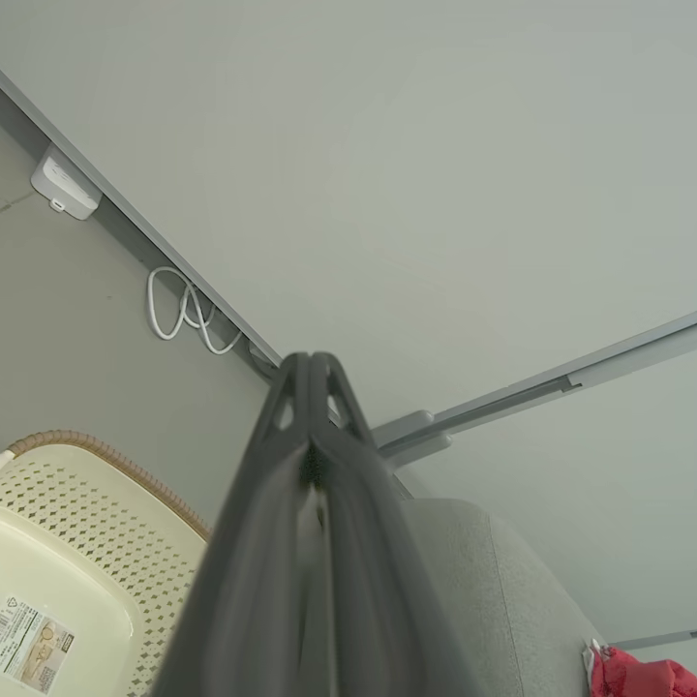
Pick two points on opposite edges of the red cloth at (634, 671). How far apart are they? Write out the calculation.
Physical size ~ 10.1 cm
Opposite edges: (592, 671), (688, 671)
Size in pixels = 688 - 592 = 96 px
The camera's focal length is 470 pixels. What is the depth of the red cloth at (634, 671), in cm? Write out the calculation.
Depth = focal length * physical size / size in pixels = 470 * 10.1 / 96 = 49.4 cm
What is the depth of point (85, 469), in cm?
42.1
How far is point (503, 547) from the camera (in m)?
0.619
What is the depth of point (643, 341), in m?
0.783
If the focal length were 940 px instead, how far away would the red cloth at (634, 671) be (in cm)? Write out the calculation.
Depth = focal length * physical size / size in pixels = 940 * 10.1 / 96 = 98.9 cm
